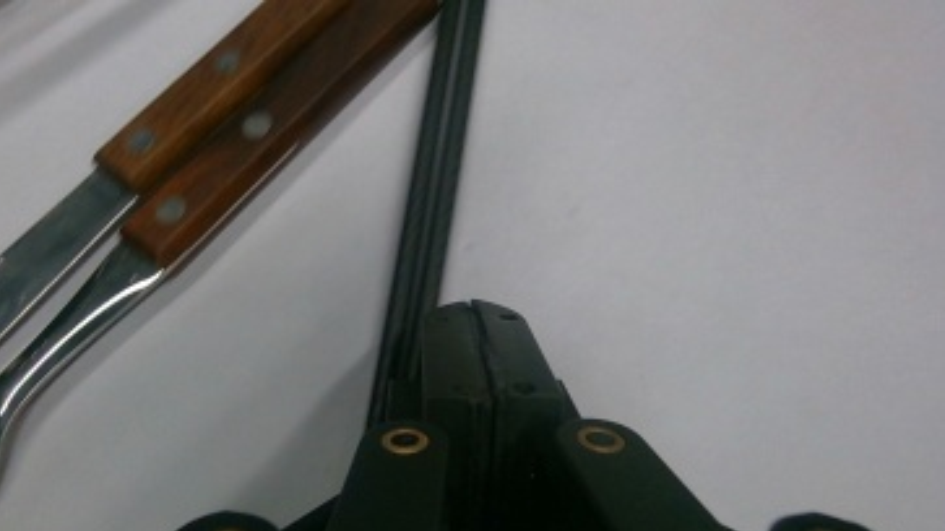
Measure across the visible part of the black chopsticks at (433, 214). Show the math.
True size ≈ 1.1 cm
Endpoints: (403, 209), (452, 218)
Size in pixels = √((452 - 403)² + (218 - 209)²) = 50 px
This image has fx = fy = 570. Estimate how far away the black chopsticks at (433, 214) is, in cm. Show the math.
Depth = focal length × true size / size in pixels = 570 × 1.1 / 50 = 12.5 cm
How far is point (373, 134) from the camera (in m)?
0.136
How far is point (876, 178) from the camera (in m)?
0.135
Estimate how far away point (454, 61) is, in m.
0.141
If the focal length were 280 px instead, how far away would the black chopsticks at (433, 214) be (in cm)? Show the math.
Depth = focal length × true size / size in pixels = 280 × 1.1 / 50 = 6.2 cm
